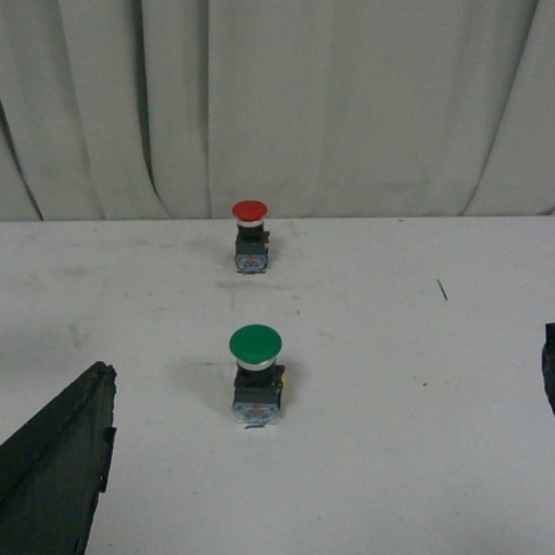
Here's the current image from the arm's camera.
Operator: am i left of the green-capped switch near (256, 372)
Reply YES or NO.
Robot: NO
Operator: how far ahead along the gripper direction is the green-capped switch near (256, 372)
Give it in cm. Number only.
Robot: 20.9
